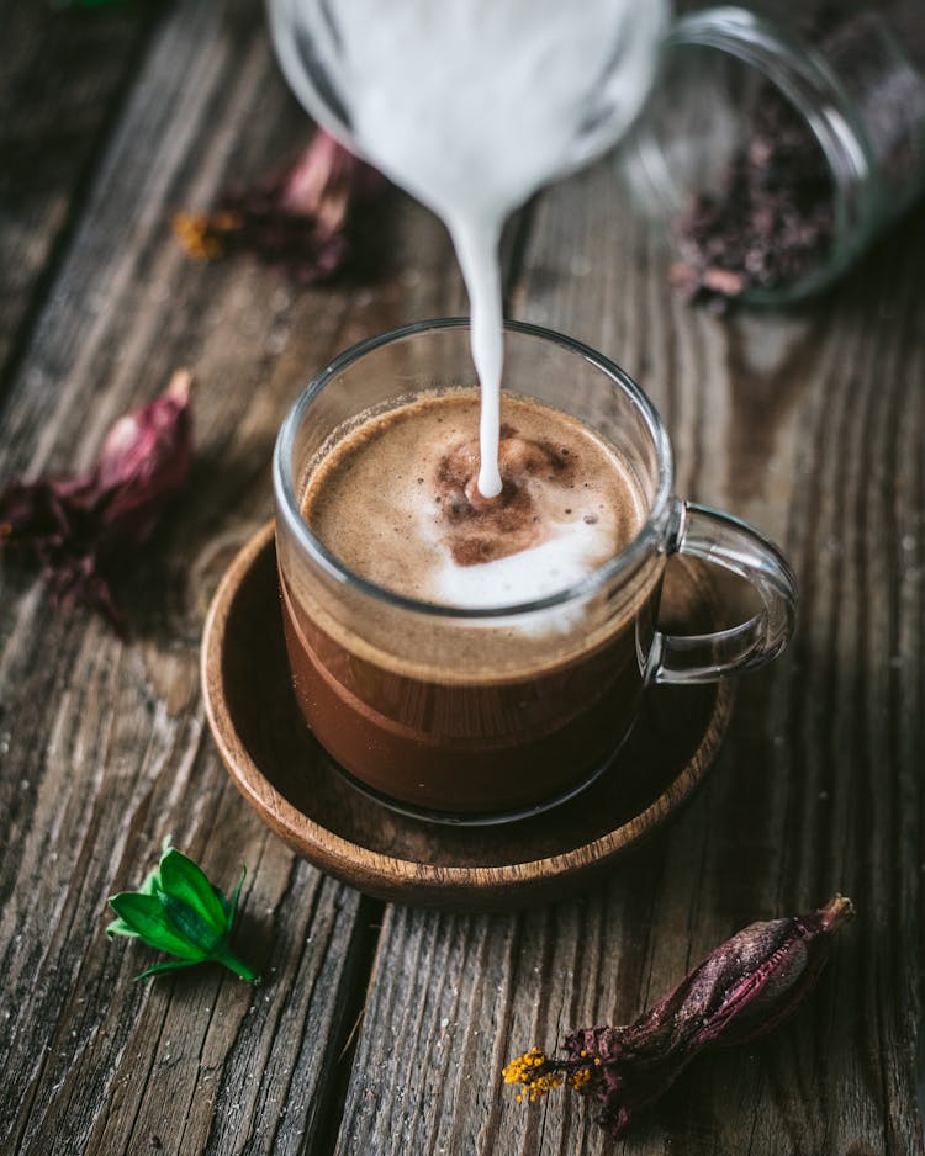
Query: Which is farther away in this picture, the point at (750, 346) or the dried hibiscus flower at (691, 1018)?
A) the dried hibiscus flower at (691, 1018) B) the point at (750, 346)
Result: B
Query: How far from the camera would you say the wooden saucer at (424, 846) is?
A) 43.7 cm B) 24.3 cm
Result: A
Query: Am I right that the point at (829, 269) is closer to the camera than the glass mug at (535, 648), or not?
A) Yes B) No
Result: B
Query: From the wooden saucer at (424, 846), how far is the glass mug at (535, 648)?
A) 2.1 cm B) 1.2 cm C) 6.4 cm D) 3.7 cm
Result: C
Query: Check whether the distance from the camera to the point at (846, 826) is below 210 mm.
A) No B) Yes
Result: A
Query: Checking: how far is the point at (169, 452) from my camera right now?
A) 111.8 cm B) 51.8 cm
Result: B
